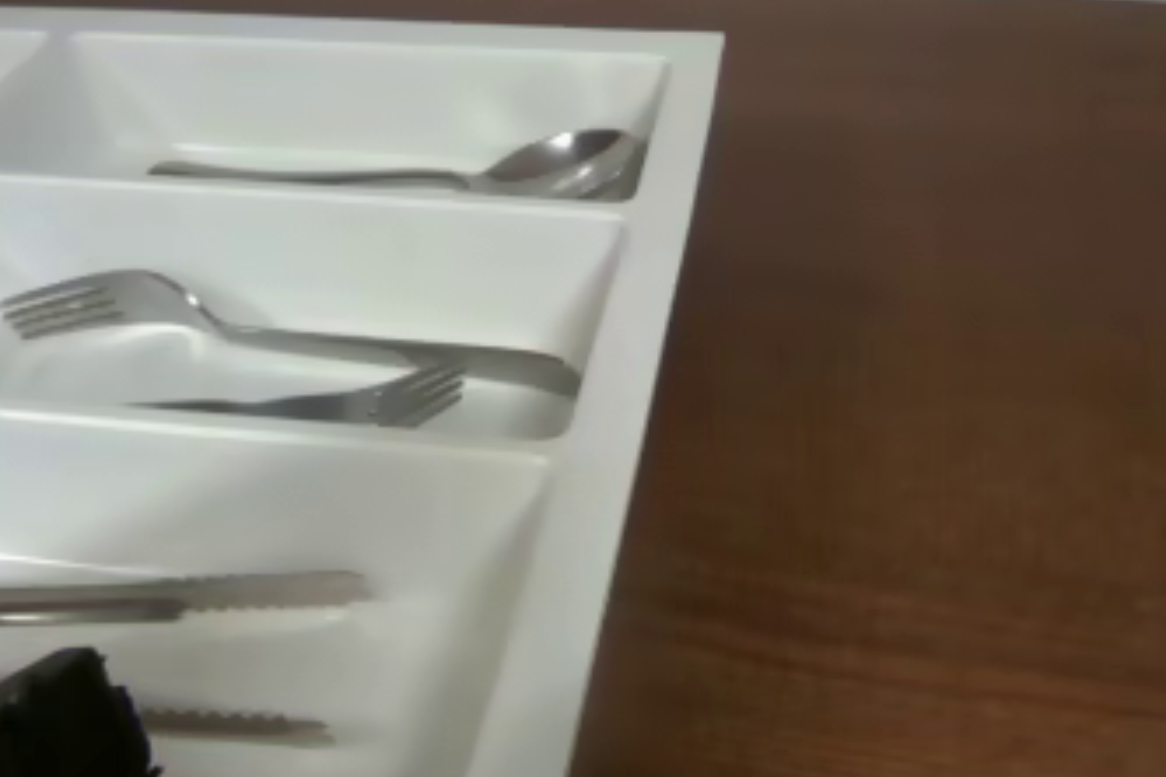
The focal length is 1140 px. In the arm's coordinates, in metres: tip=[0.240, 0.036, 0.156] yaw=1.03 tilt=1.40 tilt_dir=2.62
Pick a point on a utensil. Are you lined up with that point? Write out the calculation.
Utensil: pixel (572, 162)
Spot straight below the gripper: below the image
Offset right in the image: about -0.050 m
Offset up in the image: about 0.343 m
Image right, in the arm's axes = (cos(yaw), sin(yaw)) = (cos(1.03), sin(1.03)) = (0.515, 0.857)
Image up, in the arm's axes = (-sin(yaw), cos(yaw)) = (-0.857, 0.515)
Move = offset right * image right + offset up * image up = -0.050 * (0.515, 0.857) + 0.343 * (-0.857, 0.515) = (-0.320, 0.134) m
Goal = tip + move = (0.240, 0.036) + (-0.320, 0.134) = (-0.080, 0.170) m
Length of the move = sqrt((-0.320)^2 + 0.134^2) = 0.347 m
Lined up (within 0.02 m)? 0.347 >= 0.02, so no
